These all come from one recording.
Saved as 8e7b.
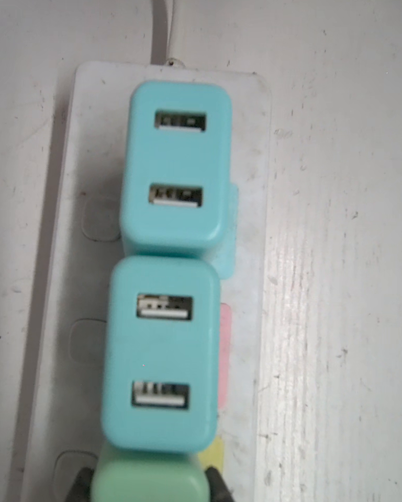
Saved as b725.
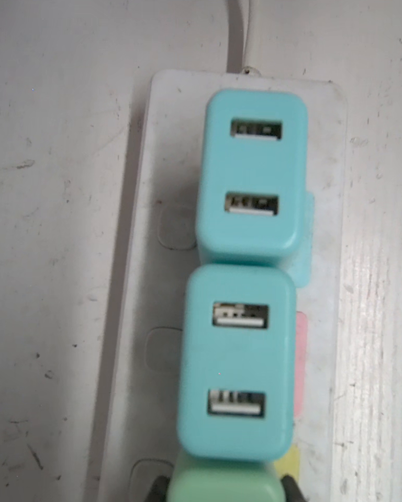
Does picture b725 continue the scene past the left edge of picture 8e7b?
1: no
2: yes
2
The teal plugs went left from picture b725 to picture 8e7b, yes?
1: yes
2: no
1
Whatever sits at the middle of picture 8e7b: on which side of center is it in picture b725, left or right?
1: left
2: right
2
